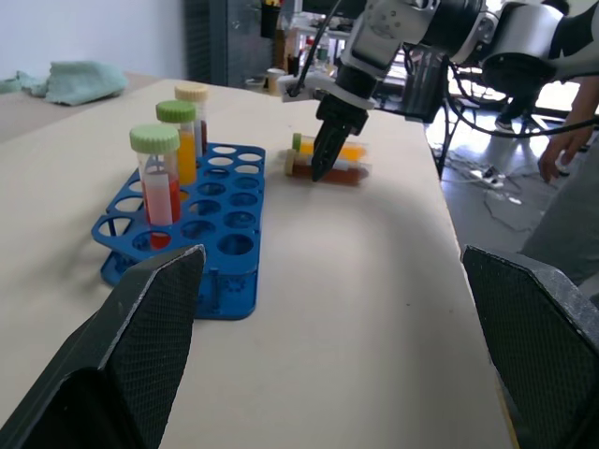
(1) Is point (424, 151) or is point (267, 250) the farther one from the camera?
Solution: point (424, 151)
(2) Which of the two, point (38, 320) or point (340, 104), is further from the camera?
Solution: point (340, 104)
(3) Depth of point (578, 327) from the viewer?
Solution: around 6.1 centimetres
